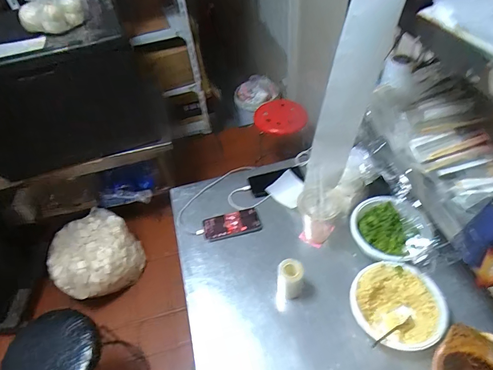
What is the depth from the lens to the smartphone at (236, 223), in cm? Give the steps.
Edges: (203, 231), (259, 218)
Actual size parallel to the image plane ≈ 14.8 cm
Size in pixels = √((259 − 203)² + (231 − 218)²) = 57 px
Focal length ≈ 340 px
Depth = focal length × actual size / size in pixels = 340 × 14.8 / 57 = 88.3 cm
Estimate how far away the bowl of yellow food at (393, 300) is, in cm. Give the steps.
Edges: (350, 307), (448, 307)
Actual size parallel to the image plane ≈ 19.5 cm
Size in pixels = 448 − 350 = 98 px
Depth = focal length × actual size / size in pixels = 340 × 19.5 / 98 = 67.7 cm
